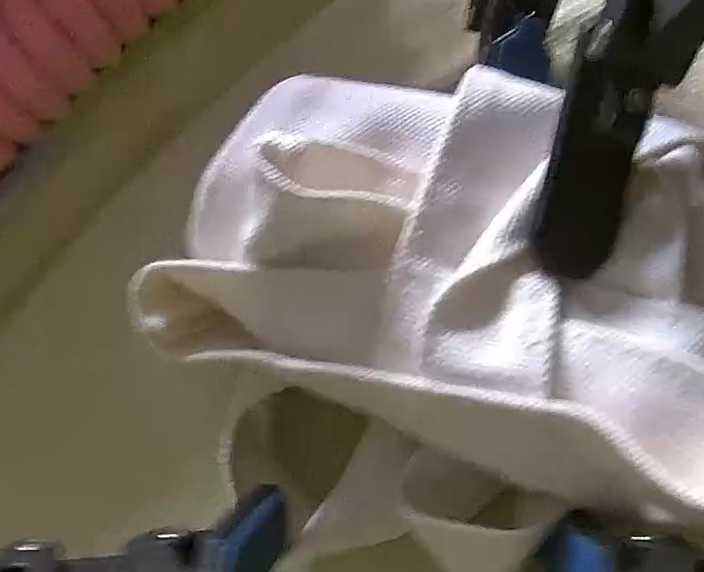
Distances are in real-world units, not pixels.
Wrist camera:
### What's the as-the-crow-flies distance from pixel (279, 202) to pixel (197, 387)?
Best guess: 9.9 cm.

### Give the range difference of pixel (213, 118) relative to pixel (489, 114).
12.6 cm farther.

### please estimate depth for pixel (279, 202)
I'd estimate 14.3 cm.

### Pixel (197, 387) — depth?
Roughly 21.9 cm from the viewpoint.

